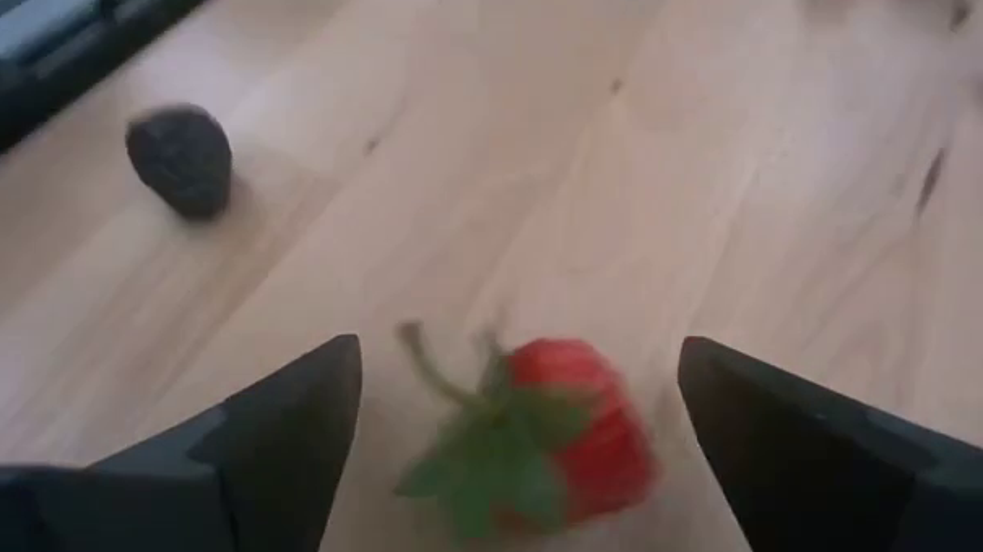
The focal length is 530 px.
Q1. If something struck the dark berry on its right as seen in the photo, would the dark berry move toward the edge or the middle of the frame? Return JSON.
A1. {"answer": "the edge"}

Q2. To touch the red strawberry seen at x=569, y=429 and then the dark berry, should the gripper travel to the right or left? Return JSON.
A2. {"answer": "left"}

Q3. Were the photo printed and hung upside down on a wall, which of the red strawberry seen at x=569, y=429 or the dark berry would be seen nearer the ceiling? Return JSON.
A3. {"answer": "the red strawberry"}

